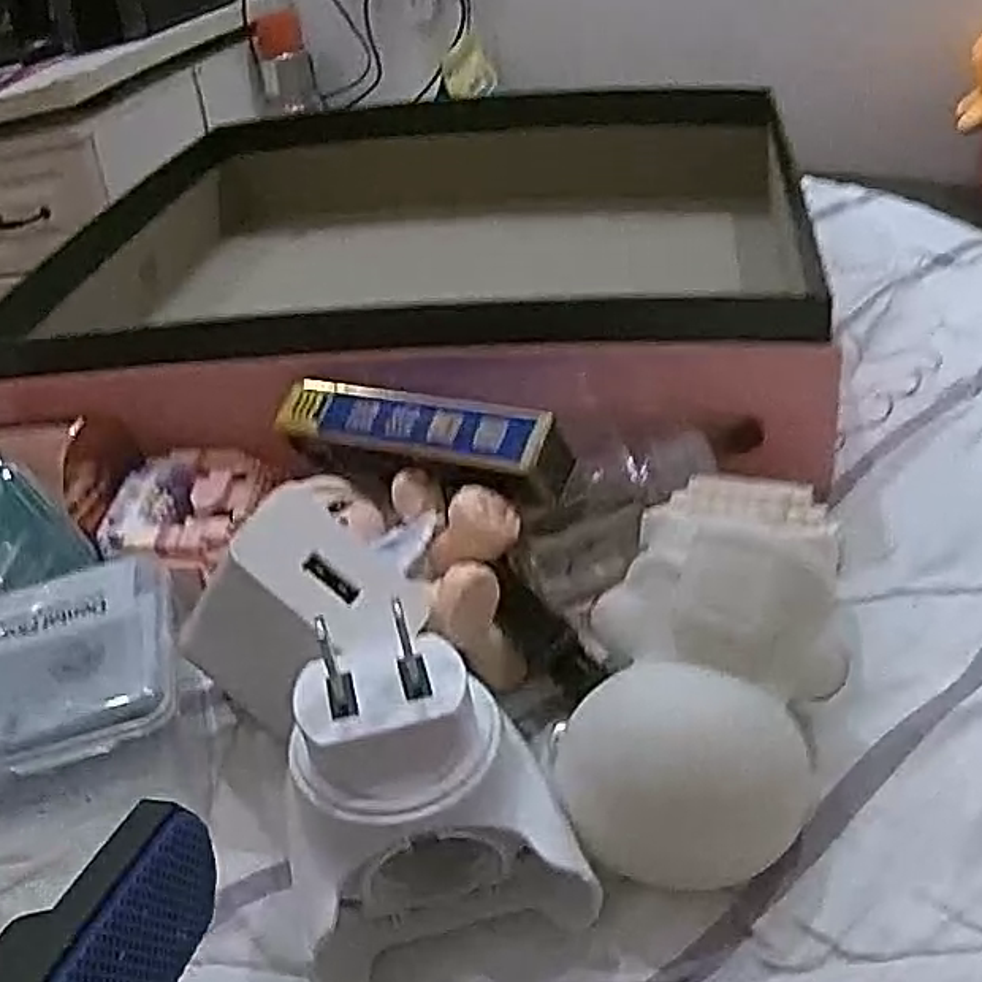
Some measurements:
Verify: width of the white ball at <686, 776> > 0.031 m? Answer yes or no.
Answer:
Yes
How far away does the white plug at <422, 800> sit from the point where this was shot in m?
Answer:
0.150 m
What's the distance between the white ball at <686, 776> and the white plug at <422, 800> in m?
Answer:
0.046 m
